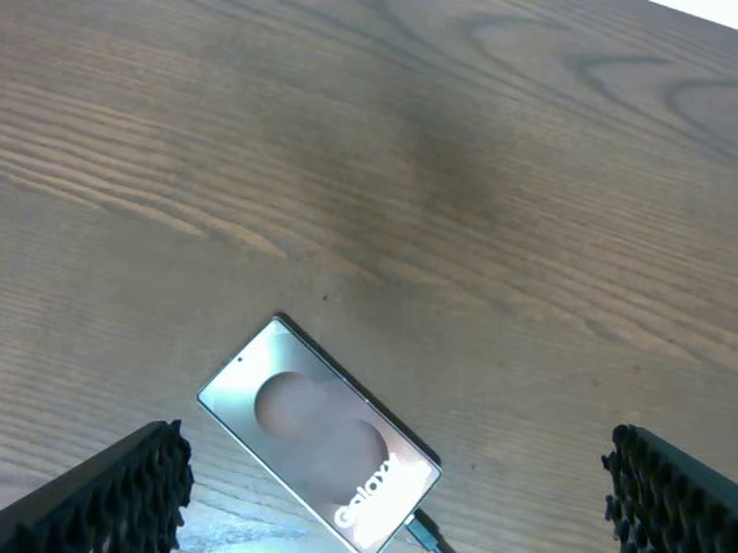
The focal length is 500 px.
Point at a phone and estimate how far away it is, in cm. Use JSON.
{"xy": [280, 398], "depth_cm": 34.7}
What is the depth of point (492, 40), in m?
0.455
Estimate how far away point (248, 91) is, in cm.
40.4
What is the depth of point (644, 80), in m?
0.472
